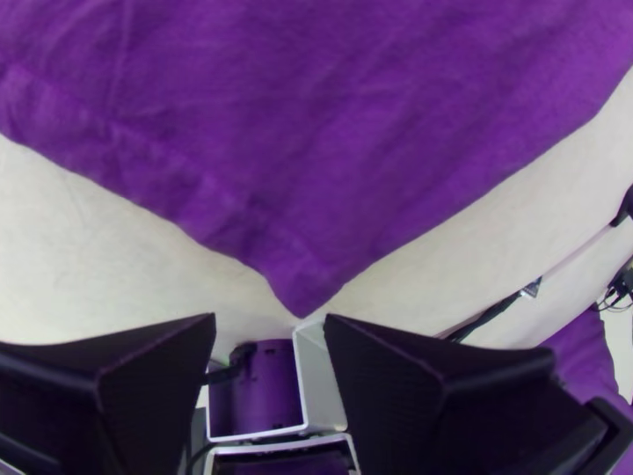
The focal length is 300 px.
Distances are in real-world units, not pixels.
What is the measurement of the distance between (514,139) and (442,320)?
0.496 ft

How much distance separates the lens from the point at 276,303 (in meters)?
0.141

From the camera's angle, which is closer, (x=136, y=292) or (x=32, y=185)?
(x=32, y=185)

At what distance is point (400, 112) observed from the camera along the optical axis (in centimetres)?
7.9

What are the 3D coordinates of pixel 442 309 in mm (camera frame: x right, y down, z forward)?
(87, 47, 190)

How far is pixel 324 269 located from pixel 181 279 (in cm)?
5.9

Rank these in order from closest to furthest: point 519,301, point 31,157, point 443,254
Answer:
point 31,157 < point 443,254 < point 519,301

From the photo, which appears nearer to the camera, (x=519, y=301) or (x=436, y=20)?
(x=436, y=20)

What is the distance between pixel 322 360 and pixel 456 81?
153 mm

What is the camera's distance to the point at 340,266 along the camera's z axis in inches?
4.60

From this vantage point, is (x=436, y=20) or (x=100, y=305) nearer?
(x=436, y=20)

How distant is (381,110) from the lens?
0.078 m

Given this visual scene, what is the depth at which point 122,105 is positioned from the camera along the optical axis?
6.0 centimetres

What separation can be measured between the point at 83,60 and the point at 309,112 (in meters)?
0.060

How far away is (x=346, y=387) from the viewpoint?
8.9cm

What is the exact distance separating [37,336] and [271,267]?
181mm

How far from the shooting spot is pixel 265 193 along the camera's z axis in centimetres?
9.1

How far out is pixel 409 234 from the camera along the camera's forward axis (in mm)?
115

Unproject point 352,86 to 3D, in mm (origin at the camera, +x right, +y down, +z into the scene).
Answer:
(11, -39, 73)

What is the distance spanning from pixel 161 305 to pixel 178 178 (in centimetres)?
7.6

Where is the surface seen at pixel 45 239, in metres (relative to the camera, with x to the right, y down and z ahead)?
(-0.104, 0.000, 0.083)

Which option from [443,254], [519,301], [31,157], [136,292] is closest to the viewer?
[31,157]

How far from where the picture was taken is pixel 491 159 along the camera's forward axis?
0.096m
